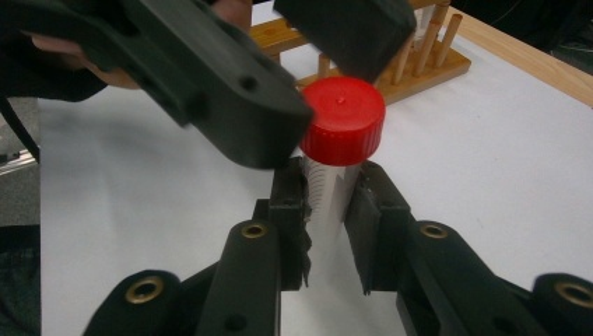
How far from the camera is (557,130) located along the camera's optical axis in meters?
0.29

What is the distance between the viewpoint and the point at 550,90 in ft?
1.07

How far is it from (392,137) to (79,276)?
272 mm

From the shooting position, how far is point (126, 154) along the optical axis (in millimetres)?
277

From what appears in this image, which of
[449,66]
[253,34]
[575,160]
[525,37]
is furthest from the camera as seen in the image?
[525,37]

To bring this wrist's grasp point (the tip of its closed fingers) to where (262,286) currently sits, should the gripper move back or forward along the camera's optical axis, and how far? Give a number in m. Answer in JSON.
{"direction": "back", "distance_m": 0.058}

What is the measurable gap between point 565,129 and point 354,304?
270mm

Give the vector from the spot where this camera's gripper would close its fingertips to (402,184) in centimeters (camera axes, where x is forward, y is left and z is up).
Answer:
(14.1, -8.0, -0.7)

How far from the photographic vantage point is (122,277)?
20.5 cm

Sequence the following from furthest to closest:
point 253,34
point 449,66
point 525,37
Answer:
point 525,37, point 449,66, point 253,34

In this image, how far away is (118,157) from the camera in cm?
27.4

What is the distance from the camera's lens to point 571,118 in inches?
11.76

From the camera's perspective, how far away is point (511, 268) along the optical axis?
0.682 ft

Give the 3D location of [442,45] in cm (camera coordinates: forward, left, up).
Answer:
(31.2, -15.1, 12.6)

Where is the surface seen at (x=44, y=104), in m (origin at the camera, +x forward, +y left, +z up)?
(0.320, 0.267, 0.067)

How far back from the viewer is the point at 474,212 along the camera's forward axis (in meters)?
0.24

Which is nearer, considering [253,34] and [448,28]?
[253,34]

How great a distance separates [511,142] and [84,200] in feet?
1.24

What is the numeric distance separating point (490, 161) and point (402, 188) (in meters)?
0.09

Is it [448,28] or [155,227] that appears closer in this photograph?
[155,227]

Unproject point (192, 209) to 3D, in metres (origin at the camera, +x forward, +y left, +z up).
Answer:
(0.240, 0.082, -0.033)

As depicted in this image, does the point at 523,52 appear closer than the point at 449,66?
No

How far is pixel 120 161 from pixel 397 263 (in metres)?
0.27

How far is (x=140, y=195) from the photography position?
24.8 cm

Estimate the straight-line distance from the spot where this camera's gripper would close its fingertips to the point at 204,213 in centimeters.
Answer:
15.1

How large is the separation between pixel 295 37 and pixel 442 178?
0.17 metres

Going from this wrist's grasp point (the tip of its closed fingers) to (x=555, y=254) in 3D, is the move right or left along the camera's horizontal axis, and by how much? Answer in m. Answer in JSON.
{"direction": "right", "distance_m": 0.175}
